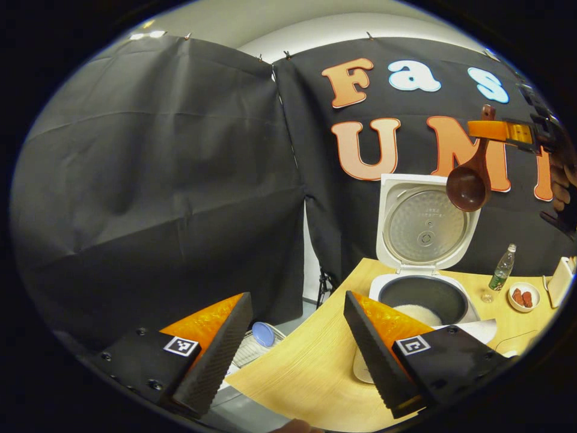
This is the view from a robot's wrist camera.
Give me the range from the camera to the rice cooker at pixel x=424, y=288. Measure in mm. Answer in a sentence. From the lens, the rice cooker at pixel x=424, y=288 is about 359 millimetres away.
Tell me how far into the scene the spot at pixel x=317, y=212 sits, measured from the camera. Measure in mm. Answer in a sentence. From where the picture was taken, the spot at pixel x=317, y=212 is about 1099 millimetres away.
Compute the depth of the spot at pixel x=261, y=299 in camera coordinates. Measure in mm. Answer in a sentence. The estimated depth of the spot at pixel x=261, y=299 from the camera is 944 millimetres.
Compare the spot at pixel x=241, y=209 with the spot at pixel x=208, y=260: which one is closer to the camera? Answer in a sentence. In the comparison between the spot at pixel x=241, y=209 and the spot at pixel x=208, y=260, the closer to the camera is the spot at pixel x=208, y=260.
